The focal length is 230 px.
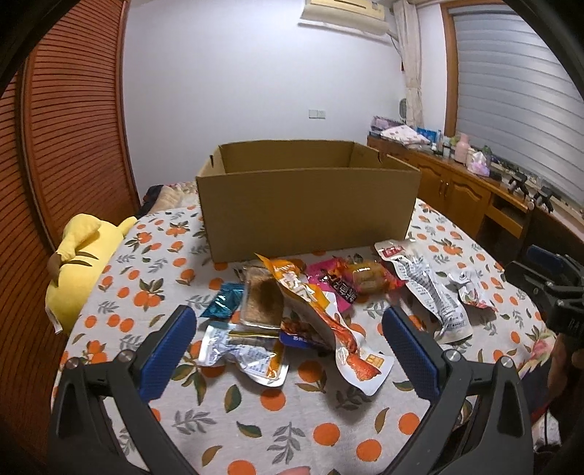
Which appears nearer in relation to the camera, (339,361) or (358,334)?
(339,361)

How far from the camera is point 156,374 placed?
61 mm

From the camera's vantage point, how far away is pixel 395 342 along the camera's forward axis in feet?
0.30

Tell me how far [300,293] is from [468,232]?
1465 millimetres

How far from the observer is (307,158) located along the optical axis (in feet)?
1.51

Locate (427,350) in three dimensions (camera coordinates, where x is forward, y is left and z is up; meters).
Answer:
(0.066, -0.052, -0.041)

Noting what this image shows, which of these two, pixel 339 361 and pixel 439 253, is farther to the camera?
pixel 439 253

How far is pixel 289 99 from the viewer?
1.79m

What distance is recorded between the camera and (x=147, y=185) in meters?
1.90

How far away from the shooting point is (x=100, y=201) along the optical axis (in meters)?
0.71

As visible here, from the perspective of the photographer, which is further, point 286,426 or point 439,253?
point 439,253

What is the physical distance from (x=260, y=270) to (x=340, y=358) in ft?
0.43

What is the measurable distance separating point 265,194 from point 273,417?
22.1cm

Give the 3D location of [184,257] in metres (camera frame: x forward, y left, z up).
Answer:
(0.302, 0.154, -0.022)

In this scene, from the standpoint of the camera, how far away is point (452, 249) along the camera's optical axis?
322mm

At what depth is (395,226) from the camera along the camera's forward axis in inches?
12.62

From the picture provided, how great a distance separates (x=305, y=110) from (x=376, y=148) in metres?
0.80

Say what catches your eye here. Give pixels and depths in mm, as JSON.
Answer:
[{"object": "orange-print cloth", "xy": [277, 420], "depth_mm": 132}, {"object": "heaped snacks", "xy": [290, 313], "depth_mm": 193}, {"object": "long orange packet", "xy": [321, 322], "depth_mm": 172}, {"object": "cardboard box", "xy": [307, 205], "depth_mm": 267}]
